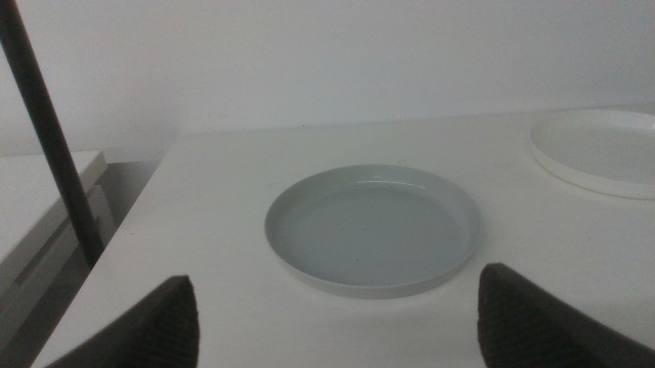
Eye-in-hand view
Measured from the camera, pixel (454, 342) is 296mm away.
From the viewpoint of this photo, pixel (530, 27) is 557mm away.
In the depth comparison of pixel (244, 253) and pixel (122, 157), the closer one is pixel (244, 253).
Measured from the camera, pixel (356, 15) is 552mm away.
